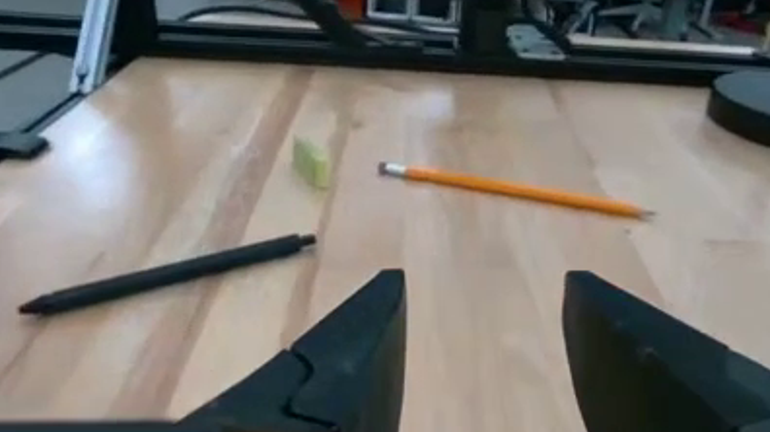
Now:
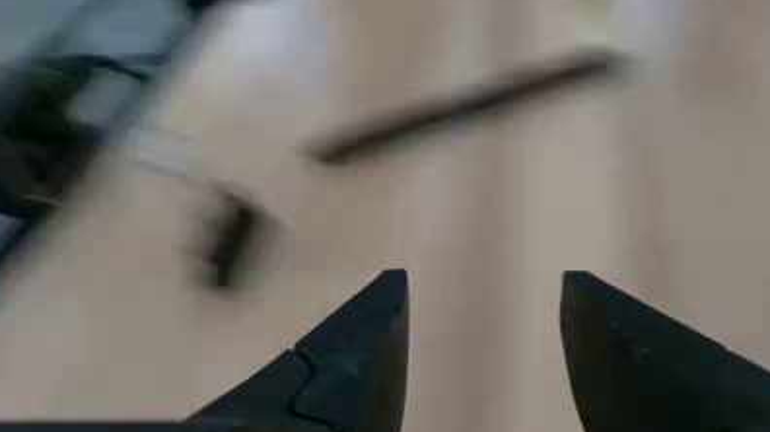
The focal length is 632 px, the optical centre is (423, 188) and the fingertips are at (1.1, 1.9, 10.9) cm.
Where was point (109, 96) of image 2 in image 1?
out of view
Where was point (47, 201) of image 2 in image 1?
out of view
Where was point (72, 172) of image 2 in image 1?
out of view
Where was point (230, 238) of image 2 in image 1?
out of view
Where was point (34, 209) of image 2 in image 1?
out of view
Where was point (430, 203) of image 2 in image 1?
[118, 356]
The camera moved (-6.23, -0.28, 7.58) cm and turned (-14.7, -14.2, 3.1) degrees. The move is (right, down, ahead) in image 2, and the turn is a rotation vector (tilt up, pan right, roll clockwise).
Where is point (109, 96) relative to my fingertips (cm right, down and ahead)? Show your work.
Match in image 1: out of view, so can't triangulate
Estimated depth ≈ 31.0 cm
Right of the camera = (x - centre x) × depth / focal length = (109 - 423) × 31.0 / 632 = -15.4 cm
Down from the camera = (y - centre y) × depth / focal length = (96 - 188) × 31.0 / 632 = -4.5 cm
Offset = (right, down, depth) - fingertips = (-15.4, -4.5, 31.0) - (1.1, 1.9, 10.9) = (-16.5, -6.4, 20.1) cm
Between the fingers? no
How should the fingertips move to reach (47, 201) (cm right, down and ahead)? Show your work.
Match in image 1: out of view, so can't triangulate
Estimated depth ≈ 24.6 cm
Right of the camera ≈ -14.8 cm
Down from the camera ≈ 0.5 cm
Offset = (right, down, depth) - fingertips = (-14.8, 0.5, 24.6) - (1.1, 1.9, 10.9) = (-15.9, -1.4, 13.7) cm
Between the fingers? no
